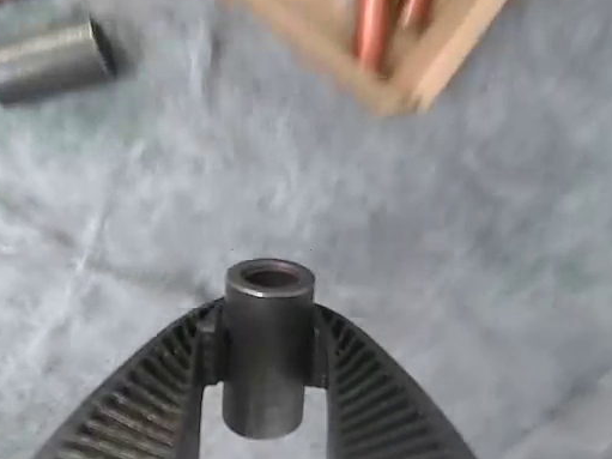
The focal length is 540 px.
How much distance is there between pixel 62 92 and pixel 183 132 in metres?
0.038

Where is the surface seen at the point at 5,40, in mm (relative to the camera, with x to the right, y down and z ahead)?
(-87, -55, 157)

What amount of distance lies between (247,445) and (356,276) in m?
0.065

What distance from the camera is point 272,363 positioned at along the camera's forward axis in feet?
0.367

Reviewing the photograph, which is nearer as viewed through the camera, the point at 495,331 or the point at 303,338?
the point at 303,338

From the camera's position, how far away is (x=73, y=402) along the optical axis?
0.168 m

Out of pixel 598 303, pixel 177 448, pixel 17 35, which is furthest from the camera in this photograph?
pixel 598 303

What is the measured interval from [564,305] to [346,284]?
0.235ft

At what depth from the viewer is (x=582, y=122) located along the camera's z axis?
179 mm

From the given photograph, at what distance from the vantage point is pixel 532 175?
0.571 ft

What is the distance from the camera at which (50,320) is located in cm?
16.7

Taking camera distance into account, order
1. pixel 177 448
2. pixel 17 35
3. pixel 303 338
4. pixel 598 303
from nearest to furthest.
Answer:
pixel 177 448, pixel 303 338, pixel 17 35, pixel 598 303

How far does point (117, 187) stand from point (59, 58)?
0.040 metres

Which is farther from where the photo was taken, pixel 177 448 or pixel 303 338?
pixel 303 338

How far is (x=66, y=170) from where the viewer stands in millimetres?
165

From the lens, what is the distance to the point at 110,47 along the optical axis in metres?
0.165

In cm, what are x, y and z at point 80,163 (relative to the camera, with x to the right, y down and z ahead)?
(-6.9, -2.0, 16.5)

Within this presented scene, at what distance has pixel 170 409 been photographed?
9.1 cm

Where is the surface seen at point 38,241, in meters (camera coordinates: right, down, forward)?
(-0.082, 0.004, 0.165)

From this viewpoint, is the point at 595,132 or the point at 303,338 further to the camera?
the point at 595,132

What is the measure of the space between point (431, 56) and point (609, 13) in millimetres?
82

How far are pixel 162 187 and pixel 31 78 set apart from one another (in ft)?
0.155

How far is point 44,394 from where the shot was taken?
168mm
